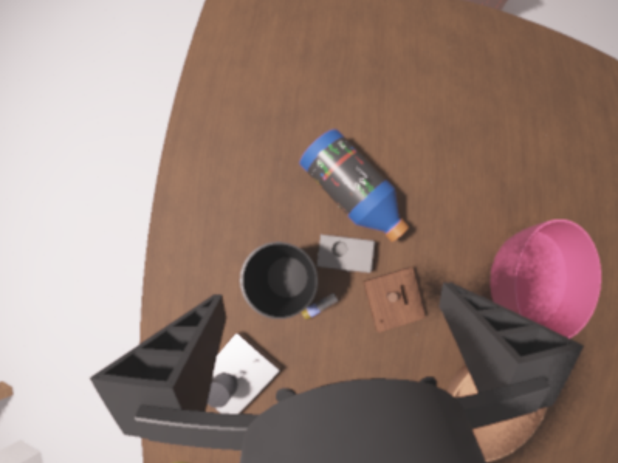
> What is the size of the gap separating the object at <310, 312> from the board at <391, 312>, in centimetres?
4 centimeters
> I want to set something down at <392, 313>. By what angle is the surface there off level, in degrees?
0 degrees
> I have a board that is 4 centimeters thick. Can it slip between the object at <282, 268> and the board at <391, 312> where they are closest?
yes
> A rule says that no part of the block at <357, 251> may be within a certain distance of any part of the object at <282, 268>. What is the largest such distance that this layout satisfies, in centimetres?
1 centimeter
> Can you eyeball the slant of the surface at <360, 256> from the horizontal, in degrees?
0 degrees
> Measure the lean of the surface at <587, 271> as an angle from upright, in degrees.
3 degrees
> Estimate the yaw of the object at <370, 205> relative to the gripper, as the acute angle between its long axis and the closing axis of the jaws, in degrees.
51 degrees
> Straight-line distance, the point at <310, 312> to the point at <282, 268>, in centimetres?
7 centimeters
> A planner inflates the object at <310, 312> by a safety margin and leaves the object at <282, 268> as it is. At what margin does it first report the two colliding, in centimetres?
2 centimeters
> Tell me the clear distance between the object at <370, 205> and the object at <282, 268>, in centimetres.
8 centimeters
